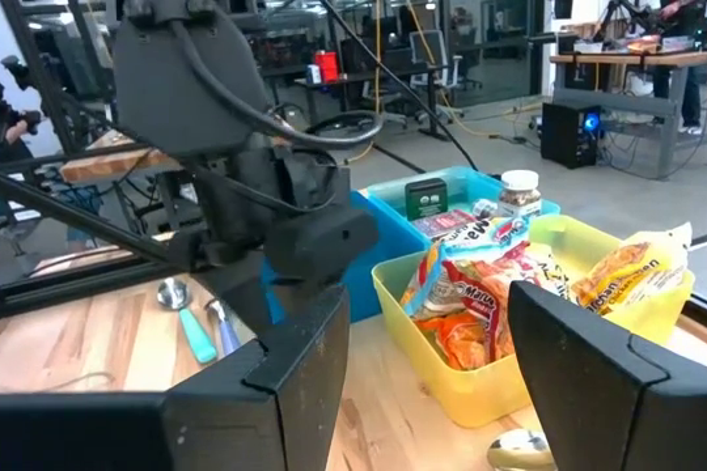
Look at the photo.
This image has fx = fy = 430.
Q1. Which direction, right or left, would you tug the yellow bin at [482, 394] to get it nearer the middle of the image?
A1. left

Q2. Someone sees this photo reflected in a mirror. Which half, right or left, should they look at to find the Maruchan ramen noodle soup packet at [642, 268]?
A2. left

